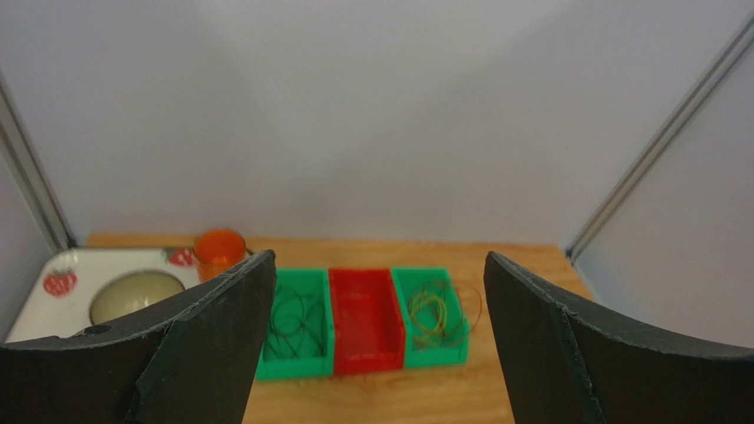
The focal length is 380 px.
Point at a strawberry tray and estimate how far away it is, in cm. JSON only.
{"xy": [53, 283], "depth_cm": 64.6}
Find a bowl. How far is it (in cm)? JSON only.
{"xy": [133, 296], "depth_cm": 62.6}
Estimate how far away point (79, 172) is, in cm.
65.7
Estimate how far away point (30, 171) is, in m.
0.627
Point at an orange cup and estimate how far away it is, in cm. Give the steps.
Location: (218, 249)
Edge pixels: (198, 261), (241, 236)
Size in the image = sqrt((241 - 198)**2 + (261 - 236)**2) = 50 px
Physical size ~ 9.0 cm
Distance = focal length * physical size / size in the image = 380 * 9.0 / 50 = 68.4 cm
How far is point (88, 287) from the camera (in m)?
0.657
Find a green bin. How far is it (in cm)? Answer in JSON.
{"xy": [434, 313], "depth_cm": 78.2}
